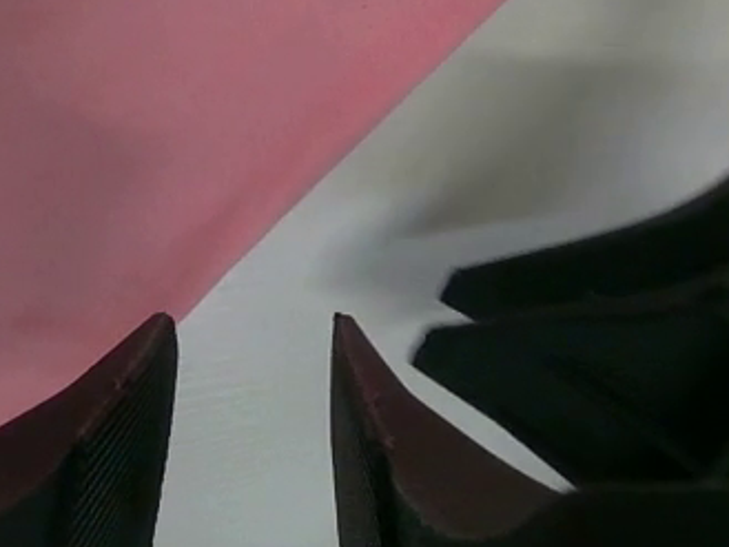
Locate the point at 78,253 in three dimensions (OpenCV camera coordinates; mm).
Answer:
(-77, -5, 228)

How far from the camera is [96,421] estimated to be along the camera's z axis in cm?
9.5

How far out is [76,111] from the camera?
0.691 feet

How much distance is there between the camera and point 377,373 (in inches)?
4.59

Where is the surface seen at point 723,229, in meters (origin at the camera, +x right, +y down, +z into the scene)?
(0.109, -0.014, 0.277)

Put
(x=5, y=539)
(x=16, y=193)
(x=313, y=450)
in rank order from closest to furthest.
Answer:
(x=5, y=539), (x=16, y=193), (x=313, y=450)

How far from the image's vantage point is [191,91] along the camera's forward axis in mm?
230

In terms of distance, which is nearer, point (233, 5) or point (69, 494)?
point (69, 494)

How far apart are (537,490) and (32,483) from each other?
0.046m

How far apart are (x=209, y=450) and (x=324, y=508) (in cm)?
7.5

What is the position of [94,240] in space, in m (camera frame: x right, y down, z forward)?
(-0.073, -0.009, 0.230)

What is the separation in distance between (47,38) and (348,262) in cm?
13.2

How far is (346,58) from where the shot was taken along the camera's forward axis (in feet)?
0.849

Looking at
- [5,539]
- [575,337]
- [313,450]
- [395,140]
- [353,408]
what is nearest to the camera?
[5,539]

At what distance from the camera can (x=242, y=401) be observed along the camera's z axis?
29.3cm

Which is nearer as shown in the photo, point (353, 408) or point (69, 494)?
point (69, 494)

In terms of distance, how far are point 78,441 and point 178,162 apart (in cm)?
15.6

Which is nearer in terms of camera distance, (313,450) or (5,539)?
(5,539)

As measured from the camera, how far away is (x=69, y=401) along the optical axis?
0.102m

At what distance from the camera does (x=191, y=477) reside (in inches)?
11.54

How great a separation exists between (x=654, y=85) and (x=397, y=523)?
0.340m

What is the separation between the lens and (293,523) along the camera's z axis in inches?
13.43

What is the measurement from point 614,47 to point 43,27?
0.226 m
